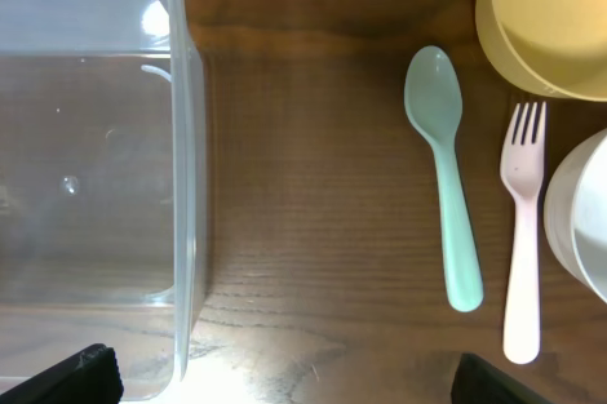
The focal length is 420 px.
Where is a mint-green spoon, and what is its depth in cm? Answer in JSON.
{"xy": [448, 194], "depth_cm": 25.5}
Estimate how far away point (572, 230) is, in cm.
21.5
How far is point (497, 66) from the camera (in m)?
0.239
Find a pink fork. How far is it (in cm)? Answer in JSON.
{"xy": [523, 232], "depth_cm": 25.7}
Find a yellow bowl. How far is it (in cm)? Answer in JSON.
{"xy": [581, 47], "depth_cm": 24.6}
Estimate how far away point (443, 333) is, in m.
0.269
